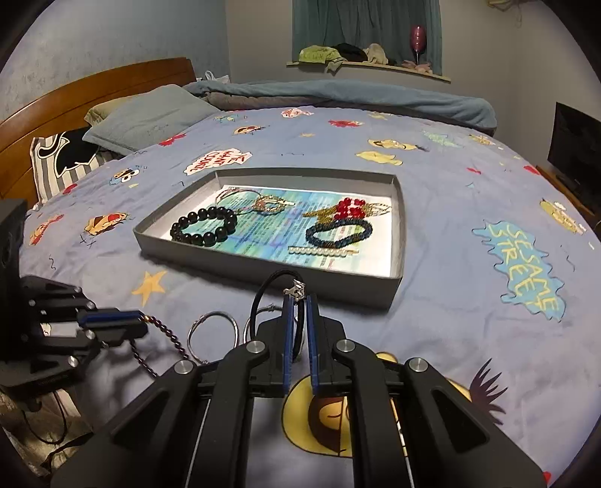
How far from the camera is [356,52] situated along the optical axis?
5.350 ft

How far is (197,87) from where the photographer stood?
44.70 inches

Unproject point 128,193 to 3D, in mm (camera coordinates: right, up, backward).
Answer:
(-389, 120, -418)

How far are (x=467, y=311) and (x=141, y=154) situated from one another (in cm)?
92.1

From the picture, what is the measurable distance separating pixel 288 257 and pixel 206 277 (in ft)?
0.273

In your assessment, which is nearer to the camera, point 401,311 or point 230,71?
point 401,311

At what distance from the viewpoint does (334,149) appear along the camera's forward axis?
483 millimetres

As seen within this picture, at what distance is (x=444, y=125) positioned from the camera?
760 millimetres

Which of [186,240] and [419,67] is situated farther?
[419,67]

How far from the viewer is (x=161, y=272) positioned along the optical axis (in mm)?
223

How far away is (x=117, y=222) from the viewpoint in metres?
0.323

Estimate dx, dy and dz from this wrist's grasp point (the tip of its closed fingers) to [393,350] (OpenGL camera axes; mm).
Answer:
(66, -37, -12)

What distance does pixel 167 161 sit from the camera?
53.9 cm

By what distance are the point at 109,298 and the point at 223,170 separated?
269 mm

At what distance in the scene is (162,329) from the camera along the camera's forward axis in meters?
0.148

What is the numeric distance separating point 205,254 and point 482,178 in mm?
515

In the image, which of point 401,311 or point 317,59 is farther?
point 317,59

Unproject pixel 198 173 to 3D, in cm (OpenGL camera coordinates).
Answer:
(-21.1, 15.5, -44.3)

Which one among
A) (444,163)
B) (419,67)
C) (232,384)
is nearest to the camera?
(232,384)

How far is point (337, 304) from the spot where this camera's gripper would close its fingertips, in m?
0.053

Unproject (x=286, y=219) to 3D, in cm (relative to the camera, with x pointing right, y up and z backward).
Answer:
(-1.3, 3.3, -27.8)

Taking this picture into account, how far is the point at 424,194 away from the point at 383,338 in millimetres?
248

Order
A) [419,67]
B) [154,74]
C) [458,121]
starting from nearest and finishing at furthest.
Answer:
[458,121], [154,74], [419,67]

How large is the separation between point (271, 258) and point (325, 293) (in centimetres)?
7.4

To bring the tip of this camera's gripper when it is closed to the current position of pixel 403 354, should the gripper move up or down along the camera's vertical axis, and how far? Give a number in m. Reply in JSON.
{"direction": "down", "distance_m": 0.039}

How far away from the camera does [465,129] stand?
77.7 cm

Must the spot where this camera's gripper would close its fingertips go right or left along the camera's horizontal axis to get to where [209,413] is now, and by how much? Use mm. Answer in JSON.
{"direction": "left", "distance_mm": 25}
